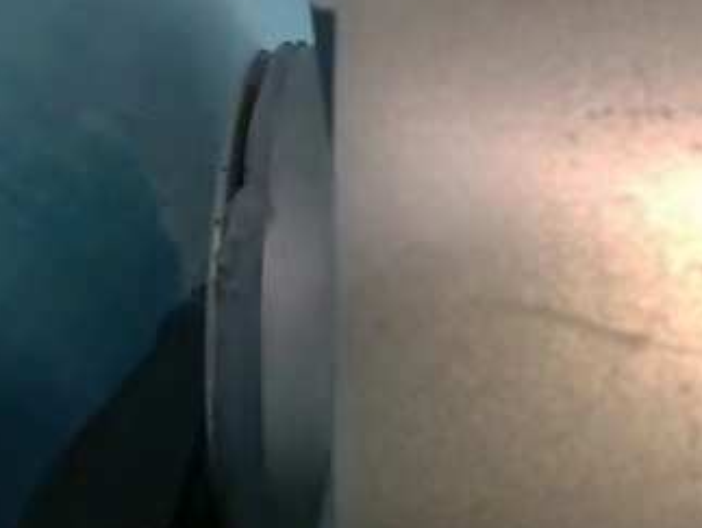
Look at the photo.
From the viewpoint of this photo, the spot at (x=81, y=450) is 72 mm away.
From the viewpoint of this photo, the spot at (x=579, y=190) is 56 mm away.
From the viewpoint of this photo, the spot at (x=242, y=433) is 68 mm away.
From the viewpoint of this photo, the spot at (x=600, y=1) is 60 mm away.
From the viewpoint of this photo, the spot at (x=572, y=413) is 55 mm away.
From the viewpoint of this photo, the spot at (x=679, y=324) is 55 mm away.
